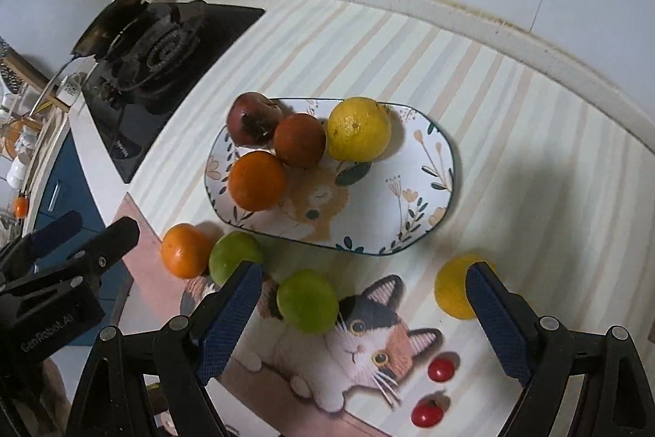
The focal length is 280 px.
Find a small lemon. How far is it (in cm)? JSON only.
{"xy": [458, 295], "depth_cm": 20.3}
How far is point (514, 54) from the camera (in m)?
0.317
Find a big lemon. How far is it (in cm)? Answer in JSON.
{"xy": [359, 130], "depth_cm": 24.5}
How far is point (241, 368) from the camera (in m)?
0.248
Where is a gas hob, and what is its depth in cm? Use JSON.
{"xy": [150, 47], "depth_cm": 44.5}
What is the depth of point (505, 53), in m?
0.325
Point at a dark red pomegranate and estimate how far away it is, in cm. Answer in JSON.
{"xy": [253, 120], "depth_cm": 26.7}
